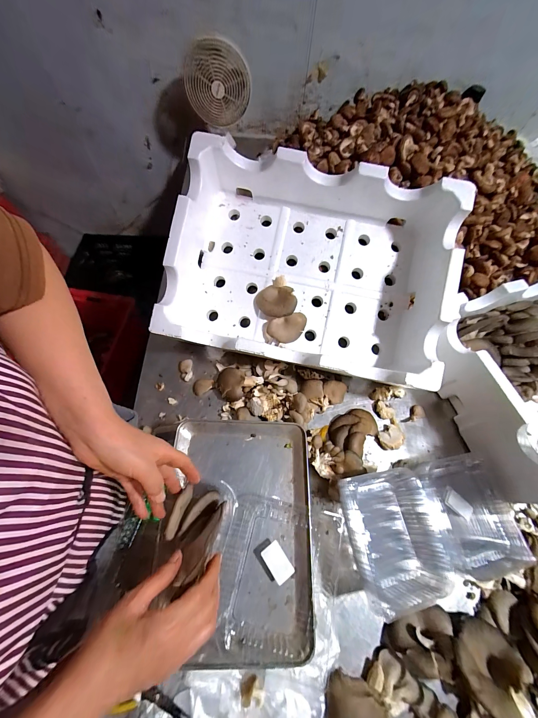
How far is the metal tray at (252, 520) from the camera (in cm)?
43.2
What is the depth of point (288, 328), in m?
0.641
